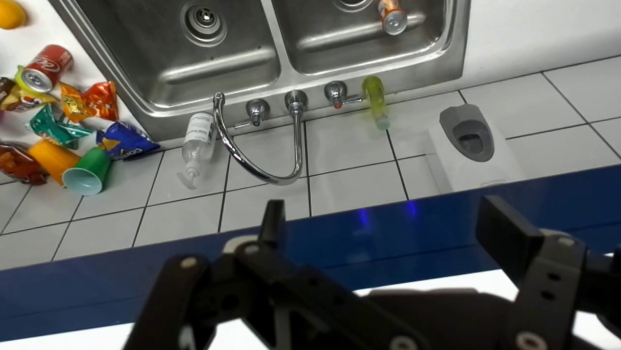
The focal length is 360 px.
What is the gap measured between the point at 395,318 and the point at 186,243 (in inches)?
11.23

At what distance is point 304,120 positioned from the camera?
0.96 meters

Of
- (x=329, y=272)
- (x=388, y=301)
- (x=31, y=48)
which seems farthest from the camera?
(x=31, y=48)

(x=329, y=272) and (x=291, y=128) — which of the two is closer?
(x=329, y=272)

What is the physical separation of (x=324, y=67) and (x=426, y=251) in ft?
2.26

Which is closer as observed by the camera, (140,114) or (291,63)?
(291,63)

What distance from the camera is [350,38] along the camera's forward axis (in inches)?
35.64

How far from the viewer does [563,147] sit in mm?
723

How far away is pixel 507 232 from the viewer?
13.2 centimetres

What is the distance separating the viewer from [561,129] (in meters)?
0.75

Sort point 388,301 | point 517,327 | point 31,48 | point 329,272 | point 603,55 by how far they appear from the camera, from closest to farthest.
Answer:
1. point 517,327
2. point 388,301
3. point 329,272
4. point 31,48
5. point 603,55

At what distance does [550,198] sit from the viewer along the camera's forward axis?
0.915ft

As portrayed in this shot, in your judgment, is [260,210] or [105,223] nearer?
[260,210]

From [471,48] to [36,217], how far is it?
1169 mm

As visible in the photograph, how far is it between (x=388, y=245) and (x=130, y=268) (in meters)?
0.23

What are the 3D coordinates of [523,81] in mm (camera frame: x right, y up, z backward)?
(530, 233, -884)

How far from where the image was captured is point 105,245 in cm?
81.4

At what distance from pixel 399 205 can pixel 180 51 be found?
83.0 centimetres

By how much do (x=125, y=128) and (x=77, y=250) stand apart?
308mm

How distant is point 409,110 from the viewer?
903 mm

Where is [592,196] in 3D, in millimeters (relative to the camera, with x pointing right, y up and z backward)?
(217, -16, -273)

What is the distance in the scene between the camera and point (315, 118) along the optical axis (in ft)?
3.15

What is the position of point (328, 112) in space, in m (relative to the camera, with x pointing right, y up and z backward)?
(0.048, 0.167, -0.946)
